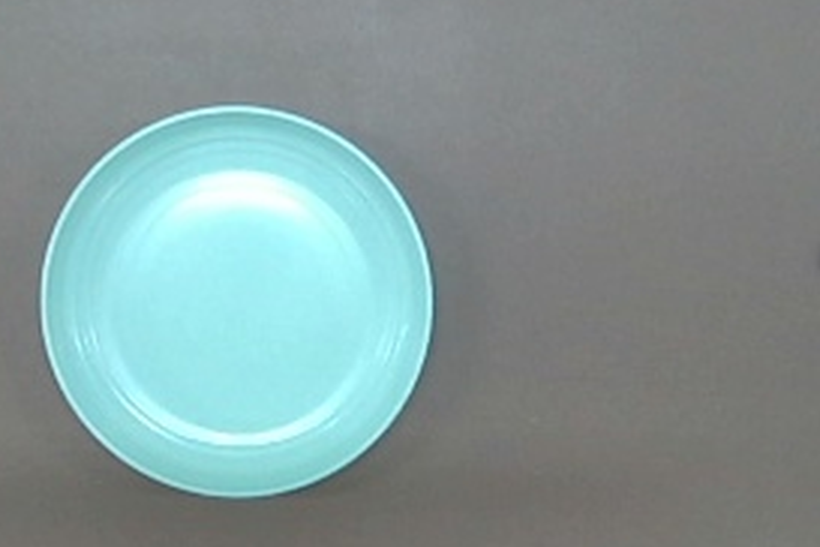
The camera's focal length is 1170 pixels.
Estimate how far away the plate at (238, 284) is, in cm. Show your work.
Physical size ≈ 19.9 cm
Opposite edges: (237, 106), (237, 497)
Size in pixels = 497 − 106 = 391 px
Depth = focal length × physical size ÷ size in pixels = 1170 × 19.9 ÷ 391 = 59.5 cm
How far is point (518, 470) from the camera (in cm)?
62.7
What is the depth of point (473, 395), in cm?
62.2
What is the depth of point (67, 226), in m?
0.58
